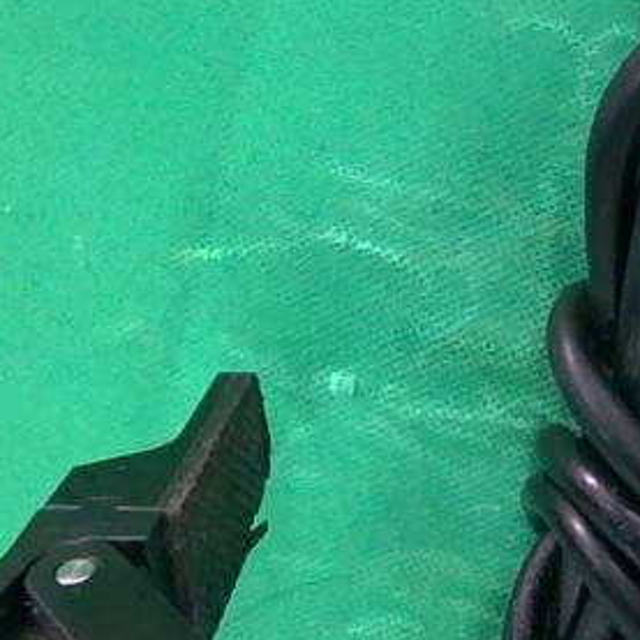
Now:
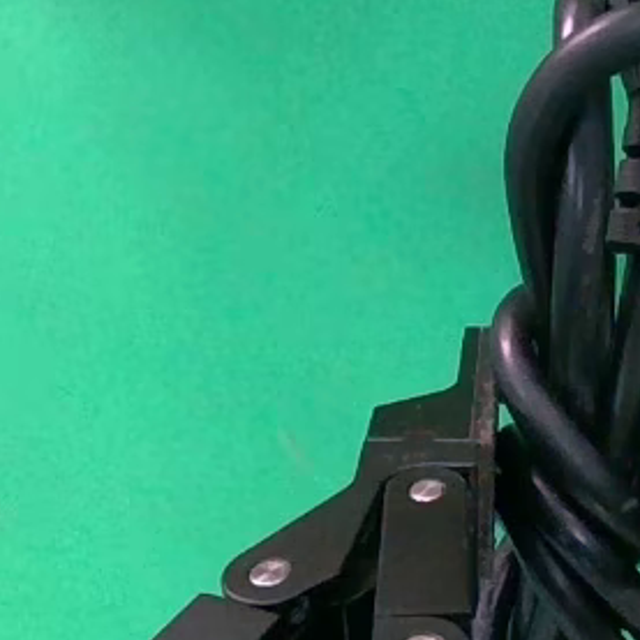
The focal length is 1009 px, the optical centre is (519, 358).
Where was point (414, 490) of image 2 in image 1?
on the gripper
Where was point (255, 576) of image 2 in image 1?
on the gripper
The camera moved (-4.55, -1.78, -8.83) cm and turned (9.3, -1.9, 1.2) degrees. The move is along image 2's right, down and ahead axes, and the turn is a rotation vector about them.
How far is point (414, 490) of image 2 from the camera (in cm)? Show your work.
In image 1: it moves with the camera, so can't triangulate
Depth: about 12.0 cm
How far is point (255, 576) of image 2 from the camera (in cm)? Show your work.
In image 1: it moves with the camera, so can't triangulate
Depth: about 10.8 cm
